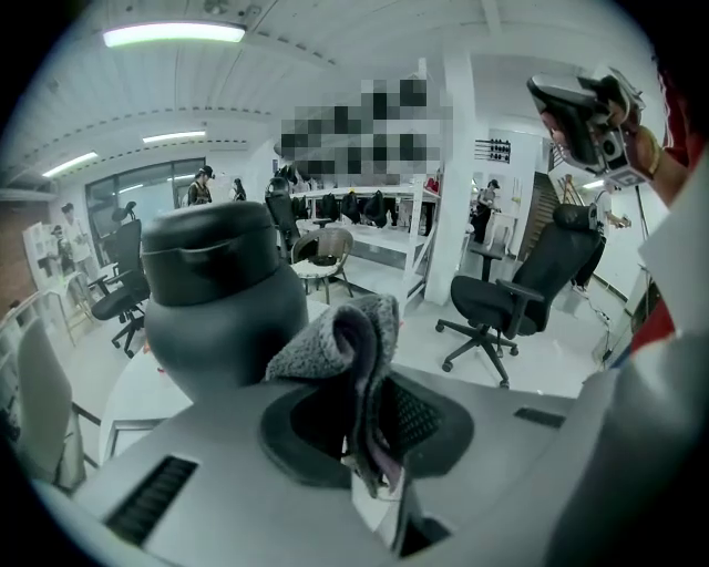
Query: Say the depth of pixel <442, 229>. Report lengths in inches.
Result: Approx. 55.8 in
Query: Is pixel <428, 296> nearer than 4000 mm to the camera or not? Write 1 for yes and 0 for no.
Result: 1
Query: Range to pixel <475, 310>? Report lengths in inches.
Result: Approx. 29.0 in
